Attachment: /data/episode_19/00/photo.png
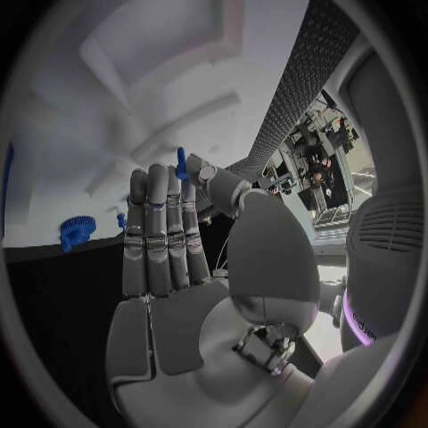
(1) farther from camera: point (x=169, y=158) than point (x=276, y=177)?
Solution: No
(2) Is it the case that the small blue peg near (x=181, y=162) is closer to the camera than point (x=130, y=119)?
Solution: No
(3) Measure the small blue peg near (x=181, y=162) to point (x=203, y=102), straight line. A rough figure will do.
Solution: 2 inches
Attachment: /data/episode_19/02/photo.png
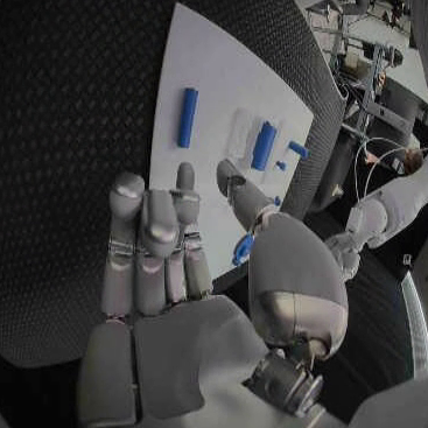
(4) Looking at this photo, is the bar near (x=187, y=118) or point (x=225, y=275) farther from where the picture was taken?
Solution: Point (x=225, y=275)
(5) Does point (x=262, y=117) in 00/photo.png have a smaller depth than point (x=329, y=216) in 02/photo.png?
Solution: Yes
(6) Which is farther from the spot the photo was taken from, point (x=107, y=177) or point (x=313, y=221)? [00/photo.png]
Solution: Point (x=313, y=221)
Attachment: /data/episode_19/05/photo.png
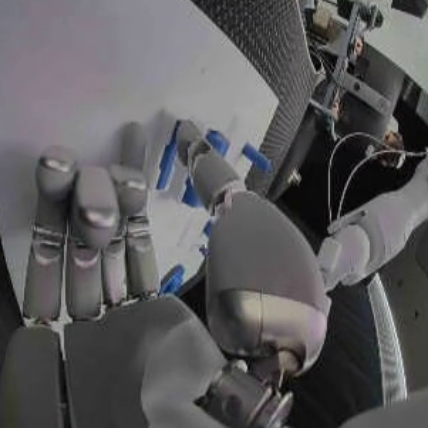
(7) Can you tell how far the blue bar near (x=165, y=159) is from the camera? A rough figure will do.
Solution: 6 inches
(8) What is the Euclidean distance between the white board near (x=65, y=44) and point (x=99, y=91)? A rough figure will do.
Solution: 1 inch
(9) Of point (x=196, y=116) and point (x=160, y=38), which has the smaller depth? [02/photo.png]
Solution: Point (x=160, y=38)
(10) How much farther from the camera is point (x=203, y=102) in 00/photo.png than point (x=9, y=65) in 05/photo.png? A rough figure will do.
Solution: 2 inches
